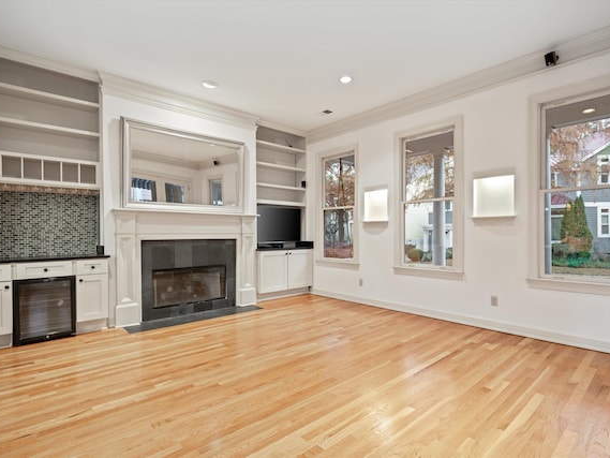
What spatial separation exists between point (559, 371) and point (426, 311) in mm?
1889

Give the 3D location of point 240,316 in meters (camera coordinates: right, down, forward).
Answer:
(-0.86, 1.17, 4.66)

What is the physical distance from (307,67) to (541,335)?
3.84 meters

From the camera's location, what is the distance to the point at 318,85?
4.41 meters

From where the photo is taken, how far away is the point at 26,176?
3903 mm

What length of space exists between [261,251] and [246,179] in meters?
1.17

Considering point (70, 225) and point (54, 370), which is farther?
point (70, 225)

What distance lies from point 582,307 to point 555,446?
212cm

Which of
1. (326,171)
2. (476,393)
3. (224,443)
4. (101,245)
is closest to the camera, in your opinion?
(224,443)

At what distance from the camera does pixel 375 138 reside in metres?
5.31

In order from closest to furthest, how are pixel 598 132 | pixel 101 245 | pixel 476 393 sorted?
pixel 476 393 < pixel 598 132 < pixel 101 245

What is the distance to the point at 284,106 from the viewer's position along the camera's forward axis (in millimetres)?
5166

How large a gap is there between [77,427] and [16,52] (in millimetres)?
3796

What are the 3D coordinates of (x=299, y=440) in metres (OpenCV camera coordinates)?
(-0.03, 1.14, 1.88)

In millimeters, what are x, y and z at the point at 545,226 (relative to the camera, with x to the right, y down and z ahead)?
(2552, -23, 3652)

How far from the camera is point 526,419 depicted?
2075 millimetres

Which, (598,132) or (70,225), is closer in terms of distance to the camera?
(598,132)

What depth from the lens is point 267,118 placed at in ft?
18.7

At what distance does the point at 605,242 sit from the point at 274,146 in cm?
462

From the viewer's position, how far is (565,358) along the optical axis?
3064 millimetres

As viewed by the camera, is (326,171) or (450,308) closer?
(450,308)

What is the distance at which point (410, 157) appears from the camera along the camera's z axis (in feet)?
16.4

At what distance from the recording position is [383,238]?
5.22 meters
